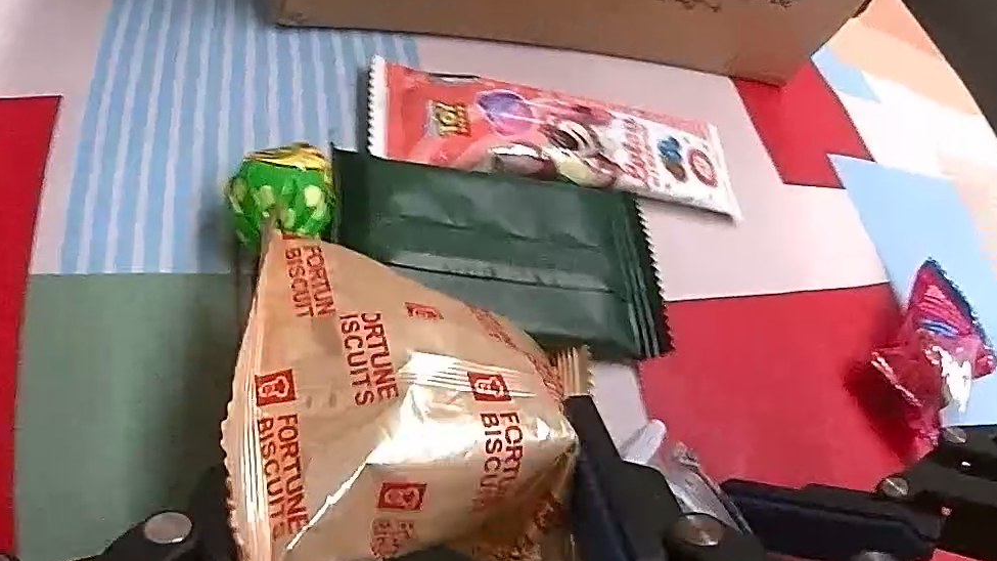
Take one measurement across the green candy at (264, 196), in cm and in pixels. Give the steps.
Actual size ≈ 2.3 cm
Edges: (227, 203), (332, 185)
Apparent size = √((332 - 227)² + (203 - 185)²) = 107 px
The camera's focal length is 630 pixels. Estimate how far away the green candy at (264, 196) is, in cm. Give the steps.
Distance from the camera = focal length × actual size / apparent size = 630 × 2.3 / 107 = 13.5 cm
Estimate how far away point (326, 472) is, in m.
0.081
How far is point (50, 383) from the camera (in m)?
0.114
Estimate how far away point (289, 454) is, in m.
0.082
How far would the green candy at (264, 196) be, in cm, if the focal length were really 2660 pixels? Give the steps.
Distance from the camera = focal length × actual size / apparent size = 2660 × 2.3 / 107 = 57.2 cm
